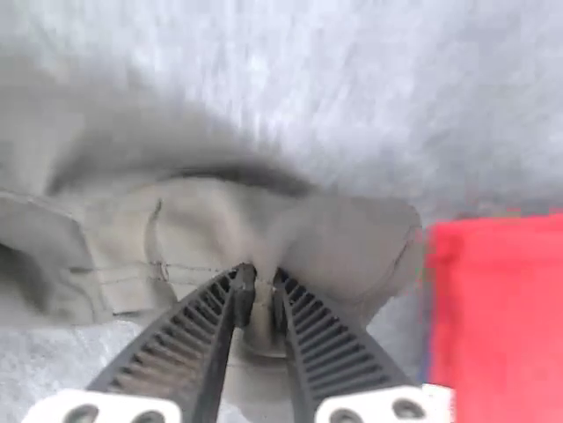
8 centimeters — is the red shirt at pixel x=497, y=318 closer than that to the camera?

no

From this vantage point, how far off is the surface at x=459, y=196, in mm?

214 millimeters

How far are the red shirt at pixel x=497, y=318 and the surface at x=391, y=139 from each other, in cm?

9.9 centimeters

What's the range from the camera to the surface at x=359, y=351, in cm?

8.2 centimeters

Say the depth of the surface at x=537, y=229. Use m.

0.175 meters

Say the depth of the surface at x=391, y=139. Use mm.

206 millimeters

